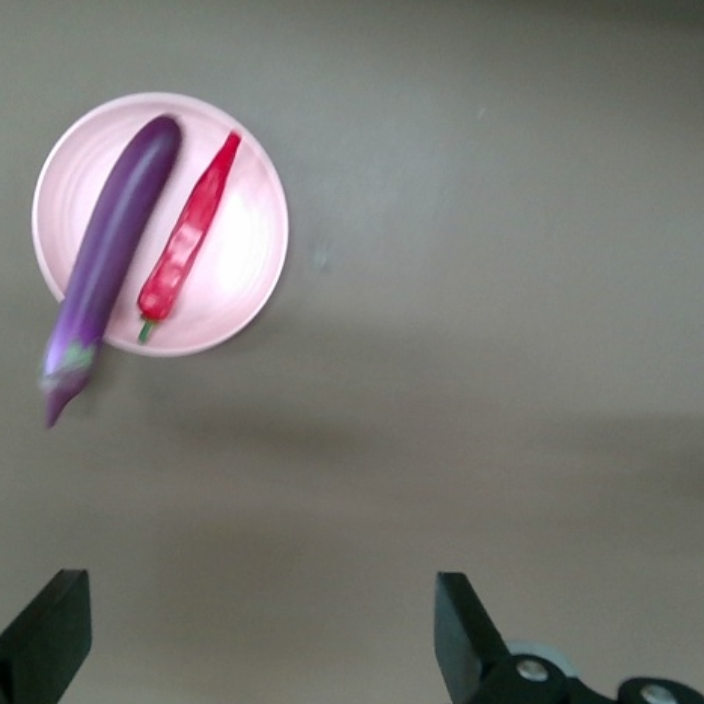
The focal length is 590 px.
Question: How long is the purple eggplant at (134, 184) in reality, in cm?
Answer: 23.4cm

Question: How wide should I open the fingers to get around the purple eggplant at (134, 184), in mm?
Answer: 37mm

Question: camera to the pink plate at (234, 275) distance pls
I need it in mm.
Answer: 482mm

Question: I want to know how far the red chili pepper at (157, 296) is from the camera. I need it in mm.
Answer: 461mm

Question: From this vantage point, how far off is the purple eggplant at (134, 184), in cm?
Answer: 43.3cm

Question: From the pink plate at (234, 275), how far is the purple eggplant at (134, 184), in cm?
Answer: 10.3cm

